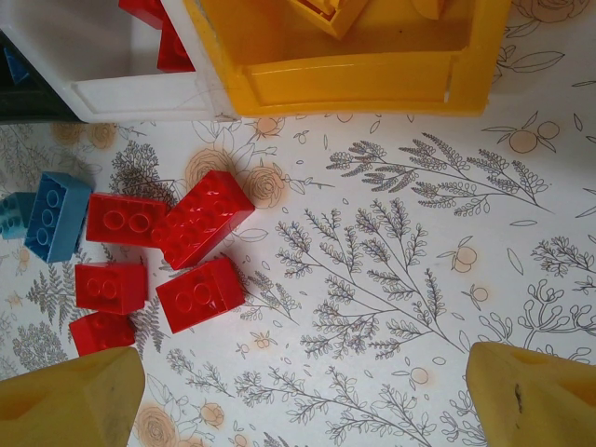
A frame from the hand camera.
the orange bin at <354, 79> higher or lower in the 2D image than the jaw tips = Higher.
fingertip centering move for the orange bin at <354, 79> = Right by 23 millimeters / up by 61 millimeters.
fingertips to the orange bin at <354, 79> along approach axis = 102 millimeters.
